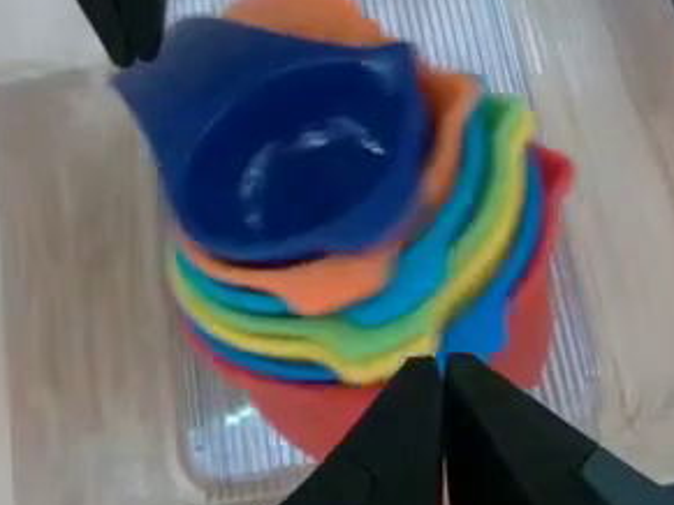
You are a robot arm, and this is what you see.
(1) Let me know the depth of the measuring cups near (350, 230).
Solution: 13.6 centimetres.
(2) Let me know the depth of pixel (165, 413).
Solution: 22.6 centimetres.
(3) Let me know the depth of pixel (22, 367).
Solution: 23.6 centimetres.
